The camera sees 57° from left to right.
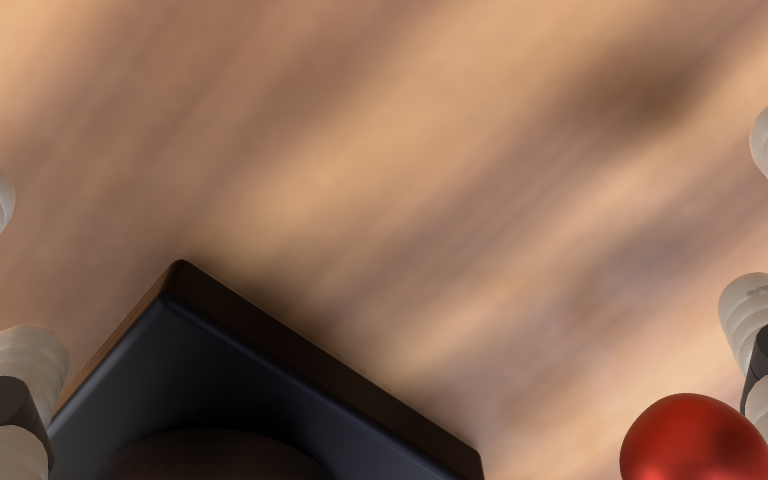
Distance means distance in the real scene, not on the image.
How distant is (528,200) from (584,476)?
92mm

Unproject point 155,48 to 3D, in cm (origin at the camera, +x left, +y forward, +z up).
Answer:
(4.6, 14.2, 3.8)

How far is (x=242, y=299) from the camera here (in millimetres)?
168

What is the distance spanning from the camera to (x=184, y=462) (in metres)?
0.156

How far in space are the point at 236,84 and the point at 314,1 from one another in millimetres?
24

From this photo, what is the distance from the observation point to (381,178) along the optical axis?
0.157m

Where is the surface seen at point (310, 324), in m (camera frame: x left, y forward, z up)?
(0.018, 0.176, -0.021)

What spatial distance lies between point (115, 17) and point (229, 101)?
0.027 meters

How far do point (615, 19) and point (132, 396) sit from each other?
13.3 cm

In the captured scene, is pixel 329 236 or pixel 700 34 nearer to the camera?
pixel 700 34

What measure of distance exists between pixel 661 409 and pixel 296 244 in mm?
99

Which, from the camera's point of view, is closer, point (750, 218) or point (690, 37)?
point (690, 37)

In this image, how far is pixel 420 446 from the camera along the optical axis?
0.177 m

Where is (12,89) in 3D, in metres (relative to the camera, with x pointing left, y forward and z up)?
(0.076, 0.145, 0.031)

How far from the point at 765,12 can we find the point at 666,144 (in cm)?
3.1

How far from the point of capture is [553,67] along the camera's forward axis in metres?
0.145

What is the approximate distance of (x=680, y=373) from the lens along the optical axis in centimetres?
18.6

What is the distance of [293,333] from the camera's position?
0.567 ft

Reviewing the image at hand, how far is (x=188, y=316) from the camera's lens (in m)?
0.152

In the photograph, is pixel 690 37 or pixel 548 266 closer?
pixel 690 37

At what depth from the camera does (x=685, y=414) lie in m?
0.080
